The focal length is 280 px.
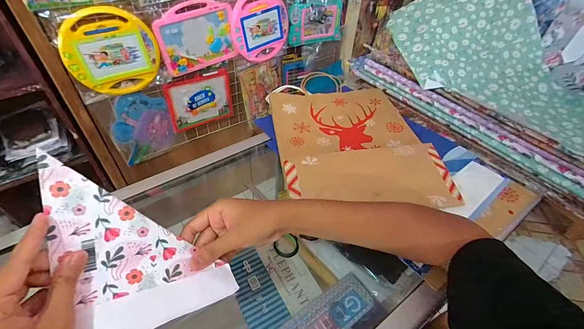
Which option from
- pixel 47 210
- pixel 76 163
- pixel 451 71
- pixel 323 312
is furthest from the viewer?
pixel 76 163

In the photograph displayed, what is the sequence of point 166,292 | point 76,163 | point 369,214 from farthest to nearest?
point 76,163, point 369,214, point 166,292

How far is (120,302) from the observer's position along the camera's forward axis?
23.8 cm

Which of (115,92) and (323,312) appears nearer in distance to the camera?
(323,312)

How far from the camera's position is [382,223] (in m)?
0.316

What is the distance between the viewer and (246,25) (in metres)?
1.142

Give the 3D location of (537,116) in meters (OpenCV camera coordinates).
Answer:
(0.455, -0.089, 0.523)

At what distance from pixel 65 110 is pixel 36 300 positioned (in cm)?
103.6

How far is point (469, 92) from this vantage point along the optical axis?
53.6 cm

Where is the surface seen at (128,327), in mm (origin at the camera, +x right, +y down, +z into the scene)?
(-134, 133, 231)

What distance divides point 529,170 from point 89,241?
1.956 feet

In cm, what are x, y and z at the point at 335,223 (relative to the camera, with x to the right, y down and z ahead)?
(4.9, 6.7, 31.9)

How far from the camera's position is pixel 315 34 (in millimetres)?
1353

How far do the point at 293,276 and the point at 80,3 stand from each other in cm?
98.3

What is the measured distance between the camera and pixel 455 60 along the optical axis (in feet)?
1.783

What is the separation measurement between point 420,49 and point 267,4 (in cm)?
81.4

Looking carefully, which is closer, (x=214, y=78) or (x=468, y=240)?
(x=468, y=240)

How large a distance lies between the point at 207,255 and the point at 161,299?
0.054 meters

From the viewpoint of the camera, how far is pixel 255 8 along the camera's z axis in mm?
1135

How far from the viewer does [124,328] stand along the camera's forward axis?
0.229m

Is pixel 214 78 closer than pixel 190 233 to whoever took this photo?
No

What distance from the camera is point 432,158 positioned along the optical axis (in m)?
0.456

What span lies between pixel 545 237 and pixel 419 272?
1.869 metres
